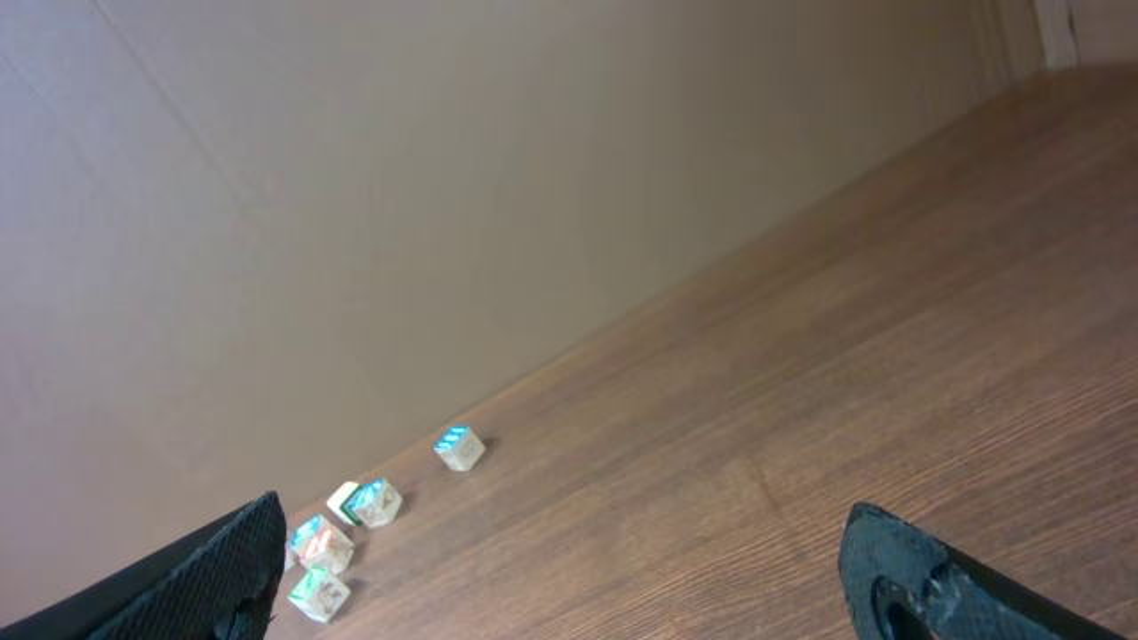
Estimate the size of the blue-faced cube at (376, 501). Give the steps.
Physical size ≈ 3.9 cm
Opposite edges: (360, 518), (391, 487)
Apparent size = sqrt((391 - 360)^2 + (518 - 487)^2) = 44 px
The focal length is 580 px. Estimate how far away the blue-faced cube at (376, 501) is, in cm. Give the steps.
Depth = focal length * physical size / apparent size = 580 * 3.9 / 44 = 51.4 cm
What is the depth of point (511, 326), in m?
0.64
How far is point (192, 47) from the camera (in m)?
0.52
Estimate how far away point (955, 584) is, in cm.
6.8
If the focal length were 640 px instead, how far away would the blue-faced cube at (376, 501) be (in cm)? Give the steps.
Depth = focal length * physical size / apparent size = 640 * 3.9 / 44 = 56.7 cm
